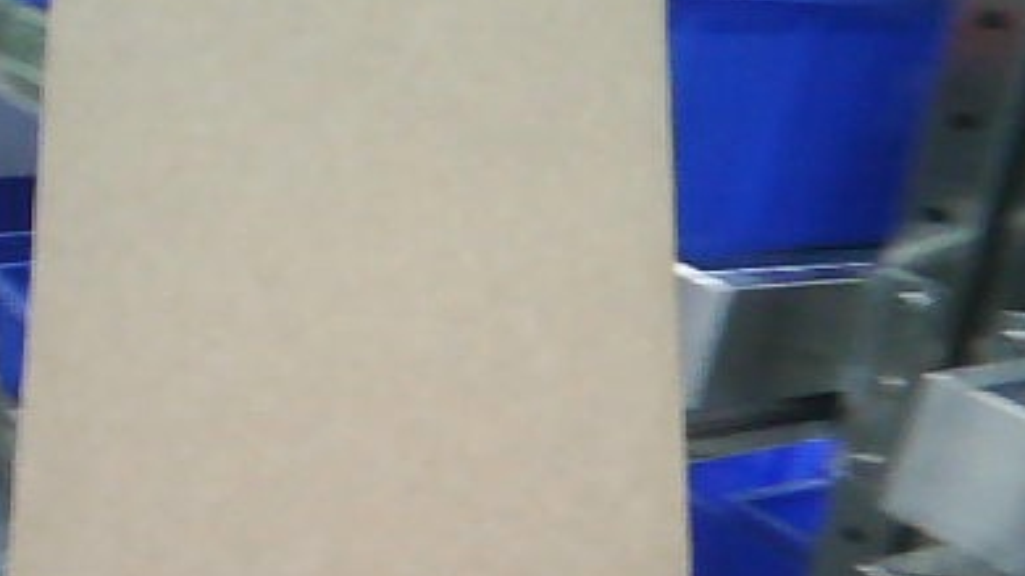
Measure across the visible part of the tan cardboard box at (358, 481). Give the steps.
True size ~ 4.4 cm
Edge pixels: (17, 481), (684, 481)
Size in pixels = 684 - 17 = 667 px
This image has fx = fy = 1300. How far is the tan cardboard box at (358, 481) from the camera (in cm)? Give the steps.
Depth = focal length * true size / size in pixels = 1300 * 4.4 / 667 = 8.6 cm
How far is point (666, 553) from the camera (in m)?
0.09
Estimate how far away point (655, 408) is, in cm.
8.9
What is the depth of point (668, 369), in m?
0.09
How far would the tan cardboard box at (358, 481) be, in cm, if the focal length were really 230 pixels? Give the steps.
Depth = focal length * true size / size in pixels = 230 * 4.4 / 667 = 1.5 cm
